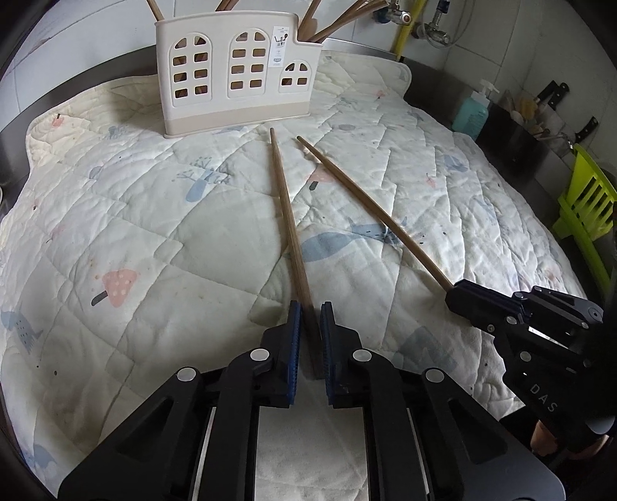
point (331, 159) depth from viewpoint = 0.222 m.
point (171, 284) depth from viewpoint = 0.121 m.
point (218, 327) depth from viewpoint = 0.114 m.
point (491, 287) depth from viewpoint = 0.156 m.
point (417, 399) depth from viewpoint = 0.062 m.
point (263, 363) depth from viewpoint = 0.073 m.
